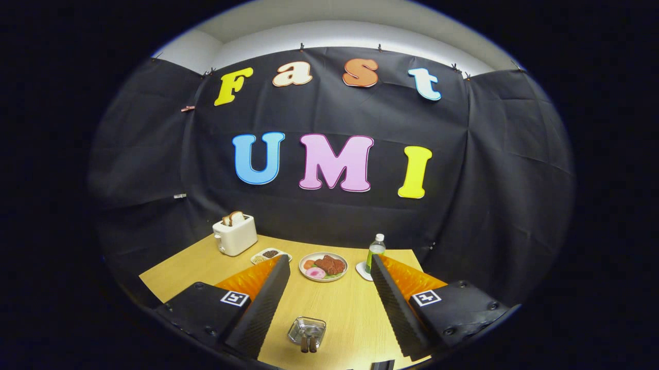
* **foreground pick, the point at (238,242) vs the counter at (340,308):** counter at (340,308)
* **estimated depth of the plate at (324,266) (millimeters):** 617
* **the point at (406,287) compared to the point at (372,122), nearer:** point at (406,287)
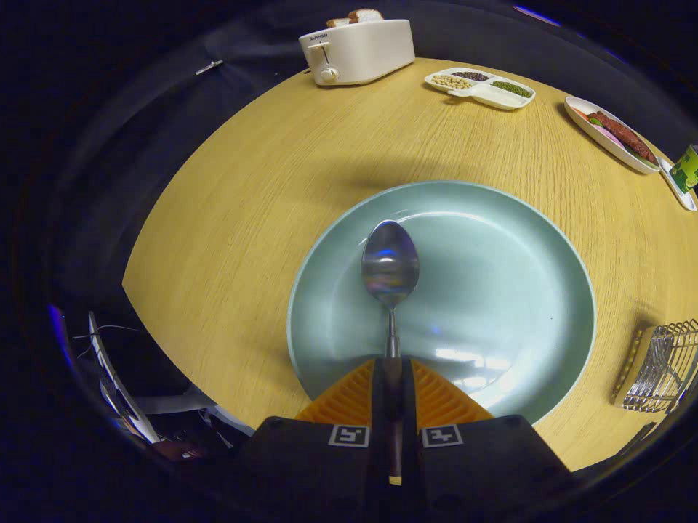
* **foreground pick, the point at (505,317) vs the round wooden table at (274,188):** point at (505,317)
* **estimated depth of the point at (357,104) (millimeters):** 278
* **the point at (206,213) compared to the point at (308,357), nearer:** point at (308,357)
